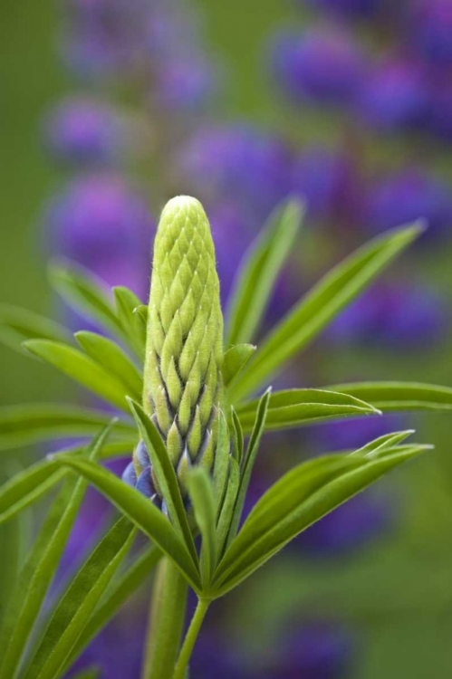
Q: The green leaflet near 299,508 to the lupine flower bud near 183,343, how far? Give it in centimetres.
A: 4.2
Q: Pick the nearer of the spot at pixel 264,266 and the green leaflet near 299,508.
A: green leaflet near 299,508
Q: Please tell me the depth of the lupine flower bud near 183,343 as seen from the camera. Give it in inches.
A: 11.1
